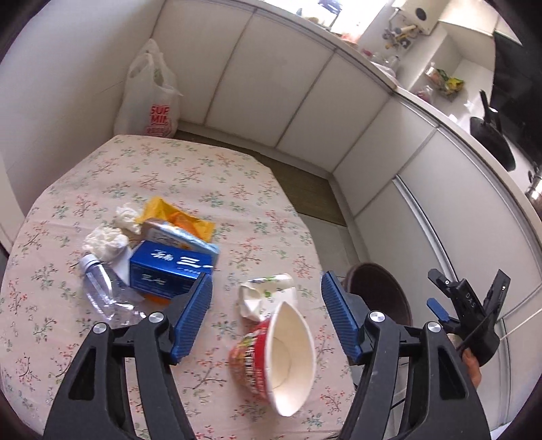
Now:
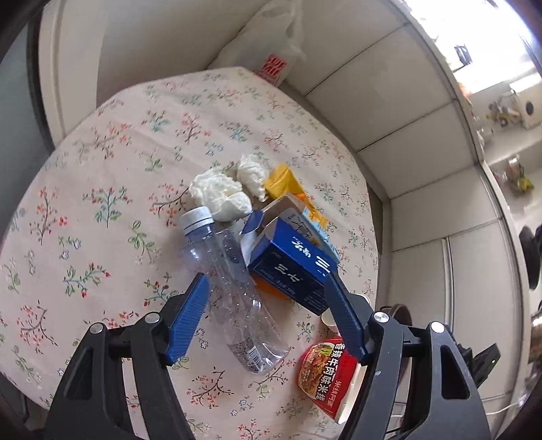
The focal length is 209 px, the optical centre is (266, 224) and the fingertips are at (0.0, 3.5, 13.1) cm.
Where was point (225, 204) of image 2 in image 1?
[105, 247]
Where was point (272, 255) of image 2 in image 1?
[135, 270]
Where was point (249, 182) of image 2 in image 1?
[125, 224]
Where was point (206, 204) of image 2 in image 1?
[94, 253]
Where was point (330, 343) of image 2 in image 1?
[251, 333]
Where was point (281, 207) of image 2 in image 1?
[145, 231]
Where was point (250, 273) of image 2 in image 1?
[135, 290]
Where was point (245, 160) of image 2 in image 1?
[119, 210]
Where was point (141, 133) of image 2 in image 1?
[53, 223]
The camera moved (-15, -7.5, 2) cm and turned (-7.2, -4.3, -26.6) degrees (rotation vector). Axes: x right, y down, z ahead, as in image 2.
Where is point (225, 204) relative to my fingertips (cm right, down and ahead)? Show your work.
Match in image 1: (105, 247)
Lens distortion: too large to triangulate
Depth by eye ≈ 22.2 cm
Right of the camera = (x - centre x) · depth / focal length = (225 - 266) · 22.2 / 209 = -4.4 cm
Down from the camera = (y - centre y) · depth / focal length = (204 - 224) · 22.2 / 209 = -2.1 cm
Offset = (right, down, depth) - fingertips = (-4.4, -2.1, 22.2) - (0.0, 3.5, 13.1) = (-4.4, -5.6, 9.1) cm
Between the fingers? no
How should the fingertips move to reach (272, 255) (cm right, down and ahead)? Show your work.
Match in image 1: (135, 270)
Lens distortion: too large to triangulate
Depth by eye ≈ 20.3 cm
Right of the camera = (x - centre x) · depth / focal length = (272 - 266) · 20.3 / 209 = 0.6 cm
Down from the camera = (y - centre y) · depth / focal length = (255 - 224) · 20.3 / 209 = 3.0 cm
Offset = (right, down, depth) - fingertips = (0.6, 3.0, 20.3) - (0.0, 3.5, 13.1) = (0.6, -0.5, 7.2) cm
Between the fingers? no
